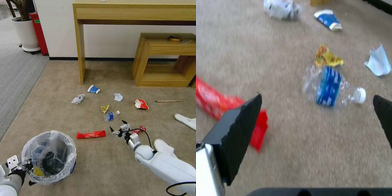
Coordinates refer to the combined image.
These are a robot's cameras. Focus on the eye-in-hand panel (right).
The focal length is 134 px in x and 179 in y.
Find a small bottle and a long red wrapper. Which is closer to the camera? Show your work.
Small bottle: pixel (332, 87), depth ≈ 31.5 cm
Long red wrapper: pixel (208, 96), depth ≈ 23.6 cm
Comparison: 23.6 < 31.5
Closer: long red wrapper
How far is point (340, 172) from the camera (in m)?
0.250
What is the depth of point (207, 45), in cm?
36.7
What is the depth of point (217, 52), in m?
0.361
